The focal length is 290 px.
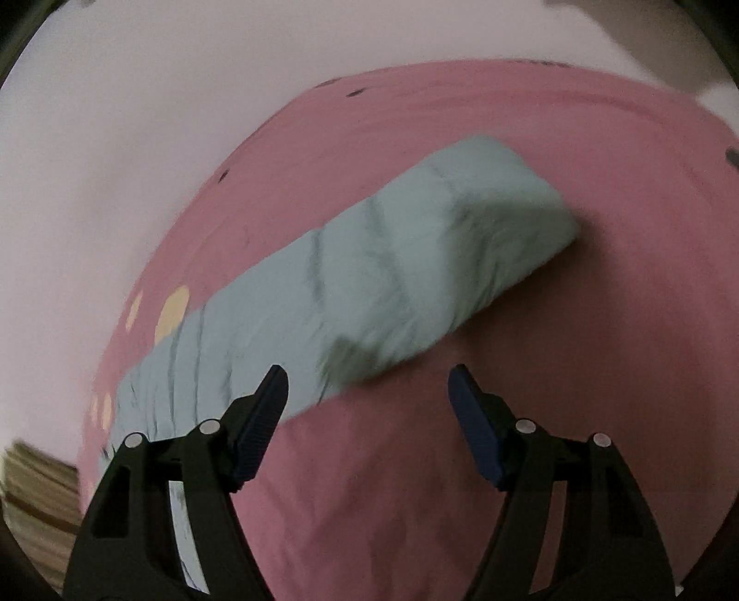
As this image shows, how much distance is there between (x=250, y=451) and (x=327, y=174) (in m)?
0.28

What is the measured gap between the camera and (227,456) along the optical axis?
6.2cm

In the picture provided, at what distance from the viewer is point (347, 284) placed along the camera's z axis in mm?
189

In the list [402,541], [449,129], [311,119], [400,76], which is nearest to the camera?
[402,541]

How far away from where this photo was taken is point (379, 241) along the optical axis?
19.3 cm

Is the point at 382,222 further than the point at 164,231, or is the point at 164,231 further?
the point at 164,231

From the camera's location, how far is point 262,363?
0.638ft

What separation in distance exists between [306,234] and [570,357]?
217mm

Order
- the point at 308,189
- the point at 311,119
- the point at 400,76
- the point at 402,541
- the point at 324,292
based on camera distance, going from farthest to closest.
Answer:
1. the point at 311,119
2. the point at 400,76
3. the point at 308,189
4. the point at 324,292
5. the point at 402,541

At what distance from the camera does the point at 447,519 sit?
97 millimetres

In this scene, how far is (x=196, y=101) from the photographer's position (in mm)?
468

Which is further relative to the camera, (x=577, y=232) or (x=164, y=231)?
(x=164, y=231)

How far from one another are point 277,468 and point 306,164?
12.68 inches

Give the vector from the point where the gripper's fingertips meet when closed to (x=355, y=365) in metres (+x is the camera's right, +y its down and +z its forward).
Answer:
(-0.008, 0.000, 0.028)

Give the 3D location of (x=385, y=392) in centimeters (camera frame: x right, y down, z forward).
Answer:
(0.9, 4.7, 14.2)

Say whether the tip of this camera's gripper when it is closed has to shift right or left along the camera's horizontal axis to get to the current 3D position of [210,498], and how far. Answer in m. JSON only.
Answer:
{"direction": "left", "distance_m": 0.034}

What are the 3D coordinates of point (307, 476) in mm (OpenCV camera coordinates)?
(-34, 100, 138)

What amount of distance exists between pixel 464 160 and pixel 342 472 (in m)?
0.22

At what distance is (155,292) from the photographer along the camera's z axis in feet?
1.39

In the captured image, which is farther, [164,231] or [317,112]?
[164,231]

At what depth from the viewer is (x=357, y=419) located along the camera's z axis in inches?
5.60

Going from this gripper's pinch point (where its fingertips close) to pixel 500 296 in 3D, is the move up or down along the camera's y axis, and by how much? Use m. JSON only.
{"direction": "up", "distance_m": 0.039}

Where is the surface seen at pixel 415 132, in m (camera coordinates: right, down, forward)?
(0.047, -0.165, 0.244)

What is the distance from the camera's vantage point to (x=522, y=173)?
158 millimetres

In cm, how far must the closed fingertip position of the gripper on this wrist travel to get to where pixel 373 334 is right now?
3.6

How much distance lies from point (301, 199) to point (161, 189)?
529mm

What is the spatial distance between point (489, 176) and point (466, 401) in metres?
0.15
